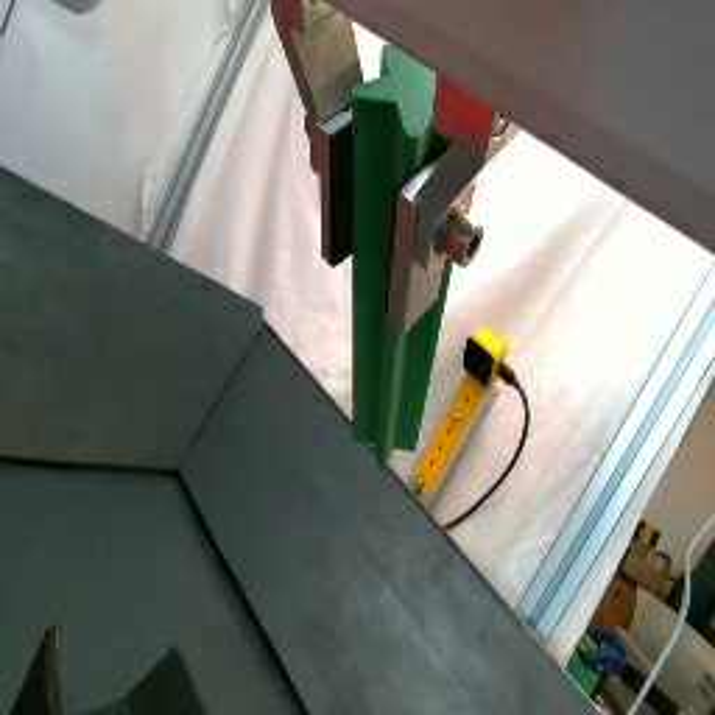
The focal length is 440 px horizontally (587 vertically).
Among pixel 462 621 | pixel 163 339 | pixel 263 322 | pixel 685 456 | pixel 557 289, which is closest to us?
pixel 462 621

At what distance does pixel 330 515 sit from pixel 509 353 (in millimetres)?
292

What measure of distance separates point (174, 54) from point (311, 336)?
0.624m

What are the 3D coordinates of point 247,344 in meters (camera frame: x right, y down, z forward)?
(-0.153, -0.018, 0.661)

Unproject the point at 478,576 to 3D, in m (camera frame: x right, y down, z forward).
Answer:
(0.140, 0.175, 0.468)

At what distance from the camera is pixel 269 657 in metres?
0.428

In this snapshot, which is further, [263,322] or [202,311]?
[263,322]

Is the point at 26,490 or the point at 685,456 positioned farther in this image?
the point at 685,456

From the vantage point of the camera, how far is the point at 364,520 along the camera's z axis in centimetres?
50.2

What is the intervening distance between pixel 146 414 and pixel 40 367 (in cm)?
11.8

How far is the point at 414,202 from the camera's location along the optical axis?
0.105 metres

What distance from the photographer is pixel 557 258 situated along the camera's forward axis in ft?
1.941

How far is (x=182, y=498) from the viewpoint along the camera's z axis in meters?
0.521

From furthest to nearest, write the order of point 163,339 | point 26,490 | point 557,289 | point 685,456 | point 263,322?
point 685,456 → point 263,322 → point 557,289 → point 163,339 → point 26,490

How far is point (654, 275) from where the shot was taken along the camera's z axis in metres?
0.523

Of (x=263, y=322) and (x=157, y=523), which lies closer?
(x=157, y=523)

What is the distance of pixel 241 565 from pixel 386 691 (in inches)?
6.95

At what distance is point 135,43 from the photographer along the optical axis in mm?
906

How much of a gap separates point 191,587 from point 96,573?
0.090 metres

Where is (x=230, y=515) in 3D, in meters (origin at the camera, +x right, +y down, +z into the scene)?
(-0.137, 0.134, 0.503)

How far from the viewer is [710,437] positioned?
165.98 inches

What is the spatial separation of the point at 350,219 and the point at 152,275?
18.80 inches

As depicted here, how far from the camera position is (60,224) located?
1.491 ft
